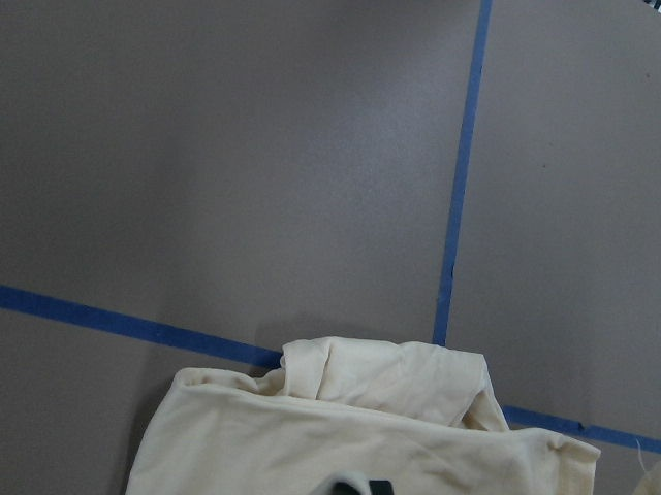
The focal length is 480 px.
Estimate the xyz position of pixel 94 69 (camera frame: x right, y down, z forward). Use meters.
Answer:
(-0.126, -0.096, 0.255)

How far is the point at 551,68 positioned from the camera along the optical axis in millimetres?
392

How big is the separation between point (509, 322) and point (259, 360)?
0.582 feet

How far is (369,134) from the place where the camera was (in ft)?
1.03

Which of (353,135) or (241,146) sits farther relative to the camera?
(353,135)

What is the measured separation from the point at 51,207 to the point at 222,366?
0.12 meters

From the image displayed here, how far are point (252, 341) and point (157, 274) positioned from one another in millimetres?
62

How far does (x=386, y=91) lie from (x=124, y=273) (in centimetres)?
20.3

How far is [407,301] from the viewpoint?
1.005 feet

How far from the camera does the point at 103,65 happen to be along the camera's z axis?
257 millimetres

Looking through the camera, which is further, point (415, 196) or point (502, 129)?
point (502, 129)

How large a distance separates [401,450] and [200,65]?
0.824 ft

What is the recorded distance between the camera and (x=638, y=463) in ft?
1.17

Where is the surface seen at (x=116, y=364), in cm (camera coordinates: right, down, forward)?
(-10.6, 5.6, 23.7)

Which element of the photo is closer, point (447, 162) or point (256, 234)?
point (256, 234)

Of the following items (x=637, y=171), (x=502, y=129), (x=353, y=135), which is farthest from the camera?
(x=637, y=171)

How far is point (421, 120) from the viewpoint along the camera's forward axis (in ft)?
1.09

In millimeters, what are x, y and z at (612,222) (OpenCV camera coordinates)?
(229, -23, 389)

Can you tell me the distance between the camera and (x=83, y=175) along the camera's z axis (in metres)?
0.24

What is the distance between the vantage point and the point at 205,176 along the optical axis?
0.27 meters

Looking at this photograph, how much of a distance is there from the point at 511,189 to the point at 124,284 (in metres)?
0.27

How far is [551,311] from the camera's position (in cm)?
34.9

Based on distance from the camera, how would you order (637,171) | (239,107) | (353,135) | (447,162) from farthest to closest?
(637,171) → (447,162) → (353,135) → (239,107)
